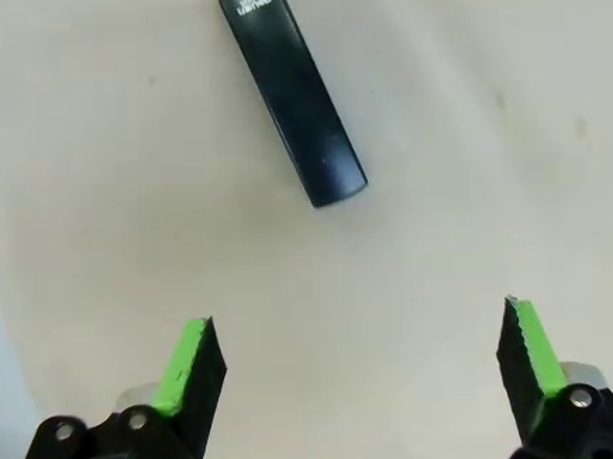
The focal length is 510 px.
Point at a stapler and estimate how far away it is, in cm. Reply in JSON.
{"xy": [290, 90], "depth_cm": 25.6}
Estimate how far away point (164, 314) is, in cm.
27.3
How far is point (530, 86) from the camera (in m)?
0.312
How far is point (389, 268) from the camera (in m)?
0.300
